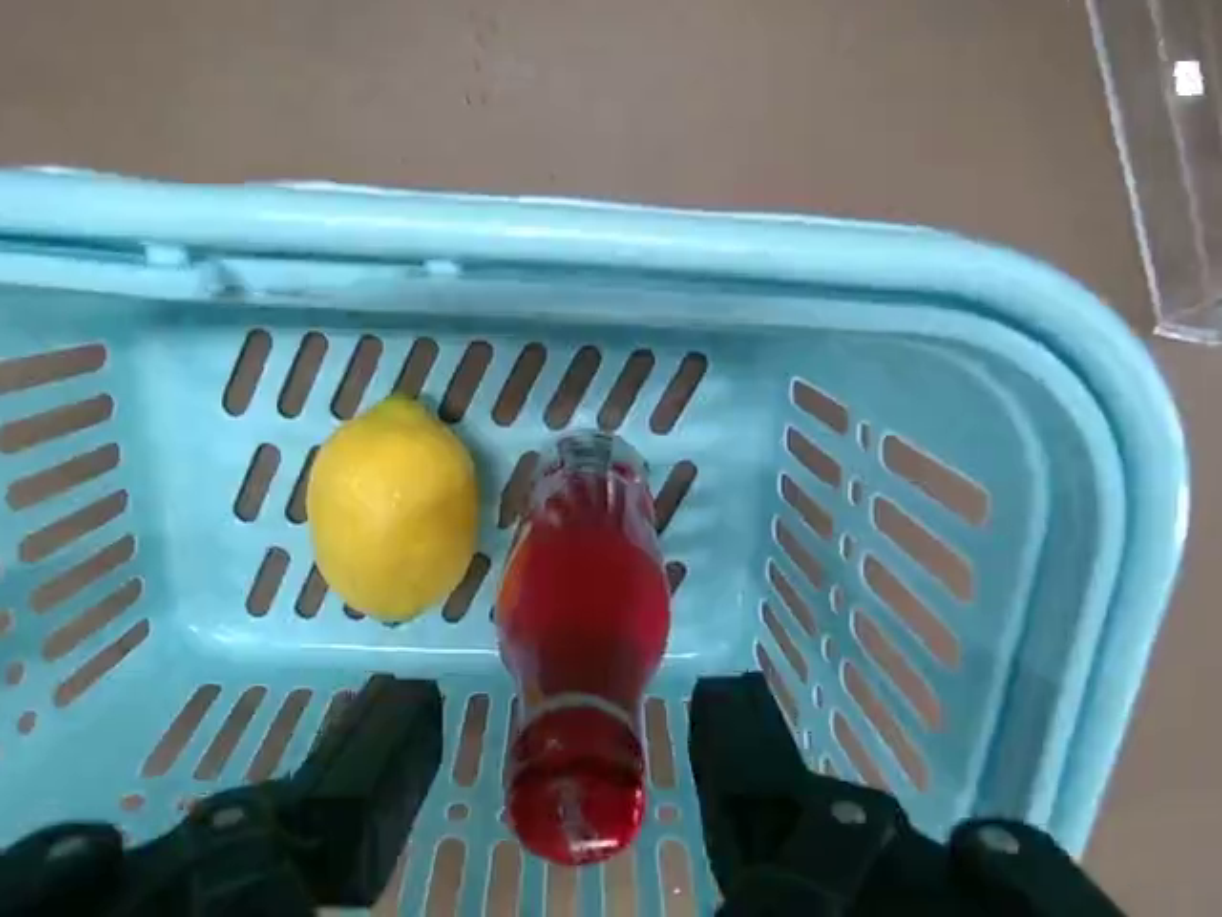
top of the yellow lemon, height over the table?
roughly 60 millimeters
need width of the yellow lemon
roughly 59 millimeters
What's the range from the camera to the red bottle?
roughly 188 millimeters
